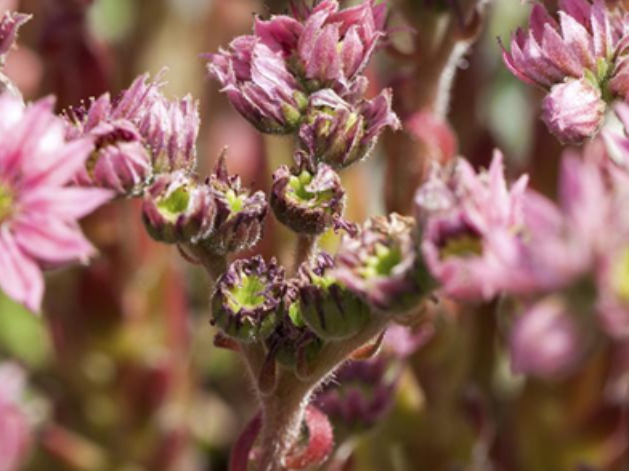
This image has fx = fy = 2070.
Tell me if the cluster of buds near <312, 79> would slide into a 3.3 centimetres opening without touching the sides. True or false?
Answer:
true
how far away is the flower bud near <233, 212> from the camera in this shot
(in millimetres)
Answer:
It's roughly 233 millimetres from the lens.
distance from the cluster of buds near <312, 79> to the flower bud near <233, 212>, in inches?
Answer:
0.7 inches or so.
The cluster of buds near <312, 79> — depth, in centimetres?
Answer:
Depth: 23.9 centimetres.
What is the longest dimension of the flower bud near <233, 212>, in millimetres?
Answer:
My estimate is 11 millimetres.
